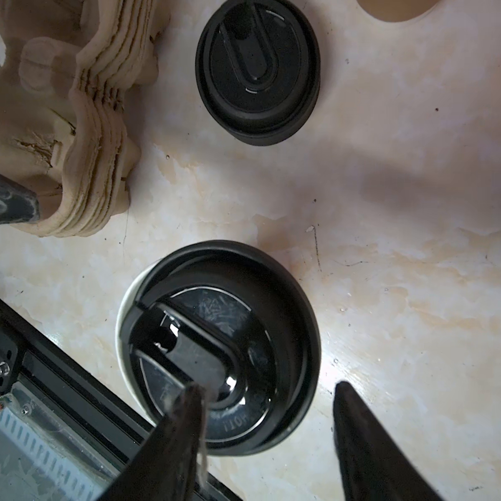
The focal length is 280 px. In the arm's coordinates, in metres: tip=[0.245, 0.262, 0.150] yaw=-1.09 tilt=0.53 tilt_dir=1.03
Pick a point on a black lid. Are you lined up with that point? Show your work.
Black lid: at (259, 47)
Going straight down, the gripper lands at: (270, 381)
Offset right in the image: about -0.029 m
Offset up in the image: about 0.165 m
Image right, in the arm's axes = (cos(yaw), sin(yaw)) = (cos(-1.09), sin(-1.09)) = (0.462, -0.887)
Image up, in the arm's axes = (-sin(yaw), cos(yaw)) = (0.887, 0.462)
Move = offset right * image right + offset up * image up = -0.029 * (0.462, -0.887) + 0.165 * (0.887, 0.462) = (0.133, 0.102) m
New position = tip + move = (0.245, 0.262) + (0.133, 0.102) = (0.378, 0.364) m
Length of the move = sqrt(0.133^2 + 0.102^2) = 0.168 m
Lined up (within 0.02 m)? 0.168 >= 0.02, so no
